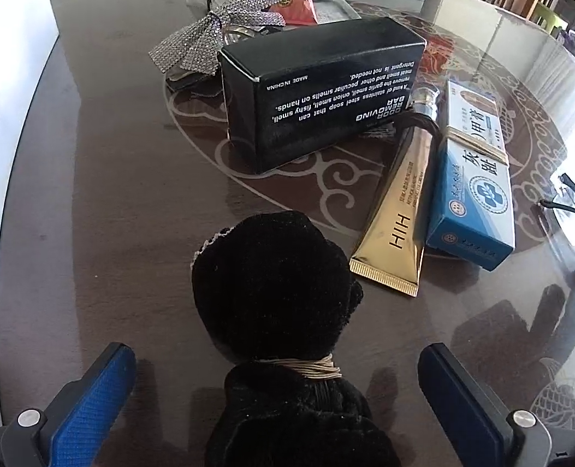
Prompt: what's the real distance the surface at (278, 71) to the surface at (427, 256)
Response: Around 109 mm, point to point.

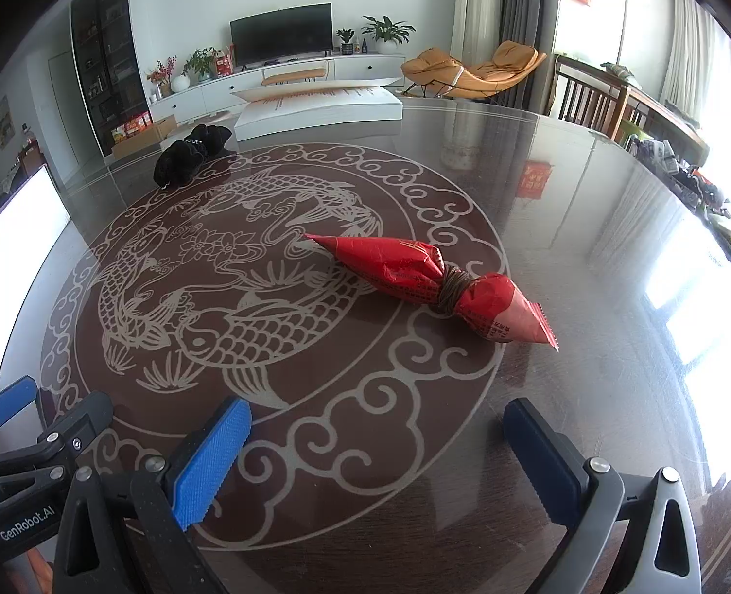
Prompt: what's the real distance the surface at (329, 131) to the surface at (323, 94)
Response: Around 105 mm, point to point.

